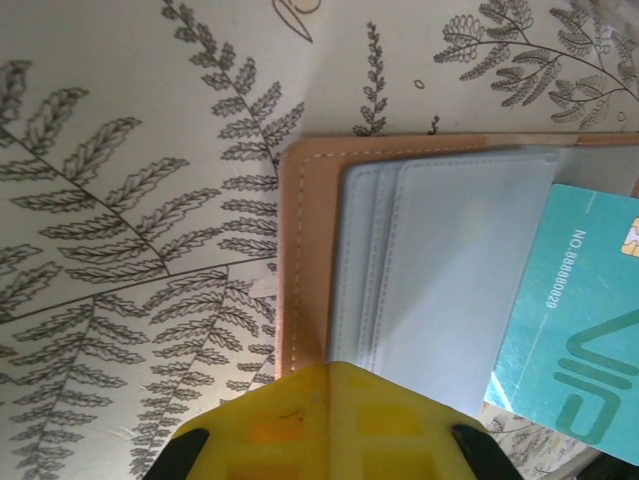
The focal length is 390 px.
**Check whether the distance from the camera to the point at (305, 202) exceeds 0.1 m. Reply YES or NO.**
NO

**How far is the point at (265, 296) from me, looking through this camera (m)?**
approximately 0.088 m

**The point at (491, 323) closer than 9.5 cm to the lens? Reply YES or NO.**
NO

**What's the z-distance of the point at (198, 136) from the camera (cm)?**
approximately 6.8 cm

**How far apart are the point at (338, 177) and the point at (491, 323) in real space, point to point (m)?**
approximately 0.077 m

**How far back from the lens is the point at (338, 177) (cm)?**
approximately 8.0 cm

